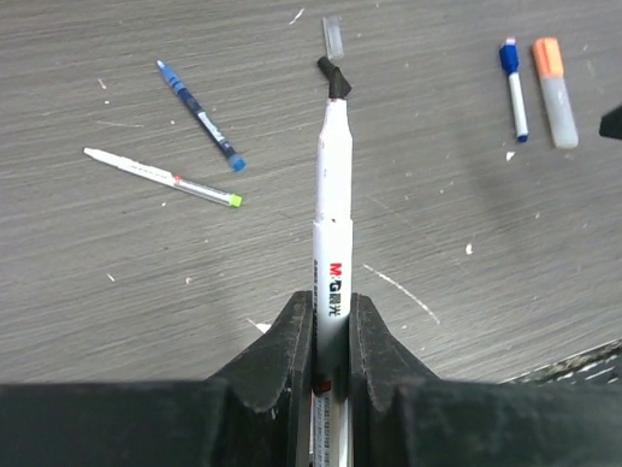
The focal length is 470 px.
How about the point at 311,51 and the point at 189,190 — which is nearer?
the point at 189,190

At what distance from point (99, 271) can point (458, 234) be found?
0.971 feet

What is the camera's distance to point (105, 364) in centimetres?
34.3

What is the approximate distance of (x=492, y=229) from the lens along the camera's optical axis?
0.417m

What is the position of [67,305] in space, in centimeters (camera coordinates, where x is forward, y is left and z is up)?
(35.1, 17.8, -5.3)

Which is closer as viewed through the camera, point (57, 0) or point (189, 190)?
point (189, 190)

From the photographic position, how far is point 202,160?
397 millimetres

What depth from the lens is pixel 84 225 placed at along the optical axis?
0.369 metres

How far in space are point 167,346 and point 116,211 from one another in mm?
113

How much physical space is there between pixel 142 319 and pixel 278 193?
146mm

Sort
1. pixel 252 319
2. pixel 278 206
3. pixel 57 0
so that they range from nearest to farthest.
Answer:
pixel 252 319 < pixel 278 206 < pixel 57 0

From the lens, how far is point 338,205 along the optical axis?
0.111 m

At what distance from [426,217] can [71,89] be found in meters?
0.317

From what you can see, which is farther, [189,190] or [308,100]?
[308,100]

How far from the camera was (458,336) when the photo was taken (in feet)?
1.262

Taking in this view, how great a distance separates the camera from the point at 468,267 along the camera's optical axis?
1.323ft

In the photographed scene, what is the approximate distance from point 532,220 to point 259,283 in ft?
0.838

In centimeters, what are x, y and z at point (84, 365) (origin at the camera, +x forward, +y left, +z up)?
(34.1, 16.2, -9.5)

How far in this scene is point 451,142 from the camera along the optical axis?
0.436 metres

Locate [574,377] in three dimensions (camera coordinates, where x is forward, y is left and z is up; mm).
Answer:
(388, -227, -124)

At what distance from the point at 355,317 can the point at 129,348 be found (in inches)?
11.00

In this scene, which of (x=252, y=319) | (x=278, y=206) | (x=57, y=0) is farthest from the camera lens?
(x=57, y=0)

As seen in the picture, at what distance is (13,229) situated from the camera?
36.2 centimetres
